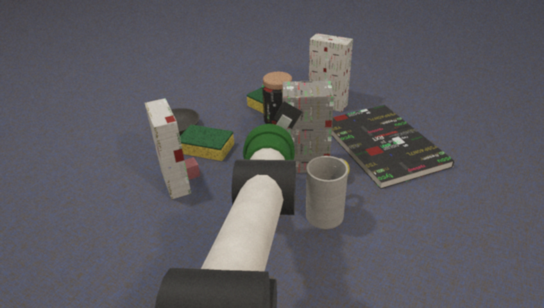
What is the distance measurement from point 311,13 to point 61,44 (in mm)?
949

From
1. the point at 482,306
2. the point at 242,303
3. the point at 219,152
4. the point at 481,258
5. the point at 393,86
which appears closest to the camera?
the point at 242,303

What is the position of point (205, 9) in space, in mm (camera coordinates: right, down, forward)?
(-282, -615, 1759)

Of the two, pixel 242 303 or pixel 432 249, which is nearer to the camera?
pixel 242 303

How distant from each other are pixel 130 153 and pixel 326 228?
47.6 cm

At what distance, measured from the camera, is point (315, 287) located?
24.58 inches

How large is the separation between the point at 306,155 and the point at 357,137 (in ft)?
0.51

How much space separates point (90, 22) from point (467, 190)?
1542 mm

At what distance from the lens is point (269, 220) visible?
0.41 m

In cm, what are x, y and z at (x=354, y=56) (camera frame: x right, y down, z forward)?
(26.1, -31.0, 130.9)

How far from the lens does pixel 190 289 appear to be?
0.28m

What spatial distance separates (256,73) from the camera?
1.23 metres

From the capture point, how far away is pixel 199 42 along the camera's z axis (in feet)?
4.76

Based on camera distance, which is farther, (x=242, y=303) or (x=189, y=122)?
(x=189, y=122)

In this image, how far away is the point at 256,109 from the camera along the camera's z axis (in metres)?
1.05

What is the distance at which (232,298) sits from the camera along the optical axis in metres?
0.28

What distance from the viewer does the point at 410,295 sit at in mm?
607
